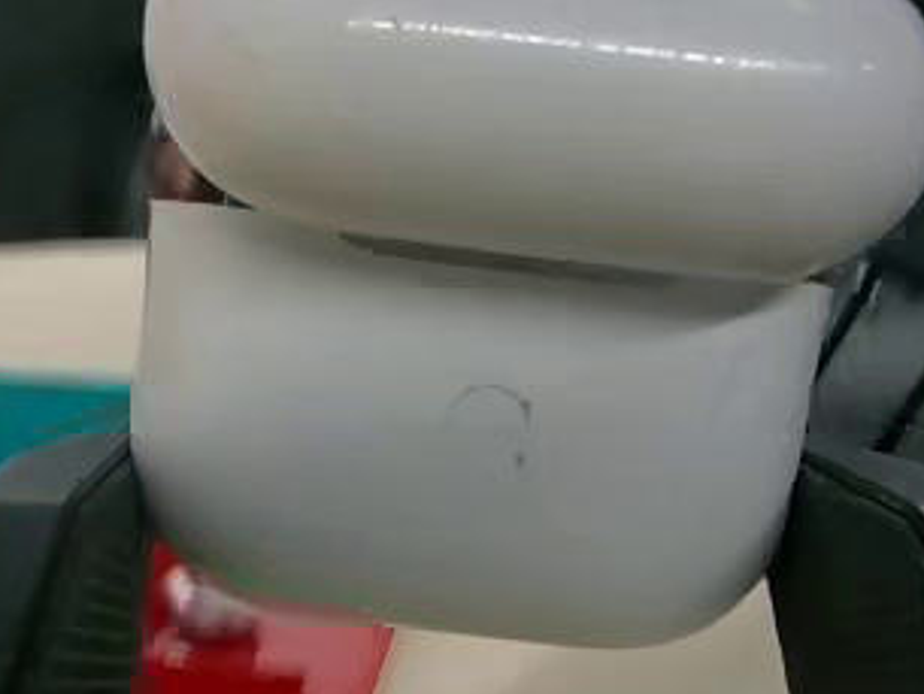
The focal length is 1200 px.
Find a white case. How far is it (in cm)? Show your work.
Location: (543, 416)
Opposite edges: (150, 218), (826, 323)
Apparent span = √((826 − 150)² + (323 − 218)²) = 684 px
Actual span ≈ 5.0 cm
Depth = focal length × actual span ÷ apparent span = 1200 × 5.0 ÷ 684 = 8.8 cm
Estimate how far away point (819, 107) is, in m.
0.073
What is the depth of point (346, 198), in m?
0.077
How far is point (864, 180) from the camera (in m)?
0.075
